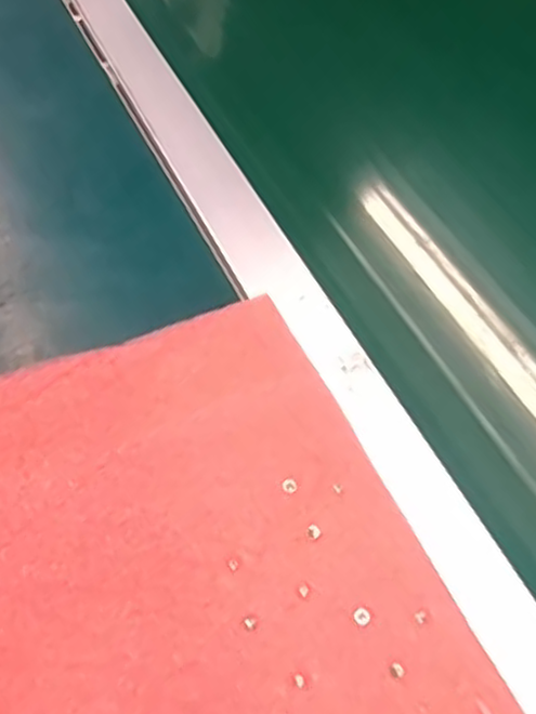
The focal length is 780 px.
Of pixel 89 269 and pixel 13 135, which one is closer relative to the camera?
pixel 89 269

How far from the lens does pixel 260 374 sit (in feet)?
1.145

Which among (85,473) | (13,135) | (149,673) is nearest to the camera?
(149,673)

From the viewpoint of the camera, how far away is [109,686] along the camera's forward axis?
26.9cm

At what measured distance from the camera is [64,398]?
326 mm

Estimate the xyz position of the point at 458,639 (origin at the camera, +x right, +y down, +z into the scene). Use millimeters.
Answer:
(64, 95, 291)

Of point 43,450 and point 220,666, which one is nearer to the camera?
point 220,666

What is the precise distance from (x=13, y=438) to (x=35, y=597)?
6.3 centimetres

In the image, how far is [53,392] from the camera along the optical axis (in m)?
0.328

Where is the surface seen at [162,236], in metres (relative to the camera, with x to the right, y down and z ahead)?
(-0.054, -0.063, 0.396)

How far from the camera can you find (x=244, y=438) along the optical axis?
330mm

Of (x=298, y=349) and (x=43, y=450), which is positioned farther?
(x=298, y=349)

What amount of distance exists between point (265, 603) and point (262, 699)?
30 mm

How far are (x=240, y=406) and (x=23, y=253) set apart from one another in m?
0.143

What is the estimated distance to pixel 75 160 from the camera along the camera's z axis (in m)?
0.433

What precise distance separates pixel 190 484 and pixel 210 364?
0.058 m

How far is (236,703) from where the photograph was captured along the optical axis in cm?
27.2

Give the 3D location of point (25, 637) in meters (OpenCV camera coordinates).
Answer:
(-0.082, 0.094, 0.273)

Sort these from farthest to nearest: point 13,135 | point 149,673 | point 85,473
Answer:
point 13,135 → point 85,473 → point 149,673

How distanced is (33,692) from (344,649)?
10.5 cm

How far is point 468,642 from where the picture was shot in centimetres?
29.1

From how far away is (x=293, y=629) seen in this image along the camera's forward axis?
0.289 meters
